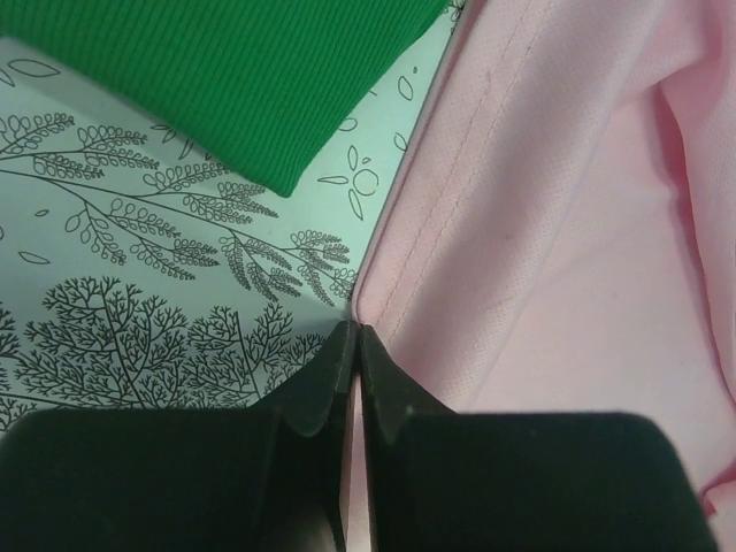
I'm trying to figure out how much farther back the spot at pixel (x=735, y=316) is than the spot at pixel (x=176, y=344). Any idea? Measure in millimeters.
96 millimetres
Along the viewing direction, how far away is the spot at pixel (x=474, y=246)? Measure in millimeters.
140 millimetres
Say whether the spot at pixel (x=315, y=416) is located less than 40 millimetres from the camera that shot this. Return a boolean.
false
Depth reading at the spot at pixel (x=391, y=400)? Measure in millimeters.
83 millimetres
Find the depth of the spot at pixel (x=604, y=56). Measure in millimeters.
124 millimetres
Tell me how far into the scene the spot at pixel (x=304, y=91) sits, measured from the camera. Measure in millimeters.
107 millimetres
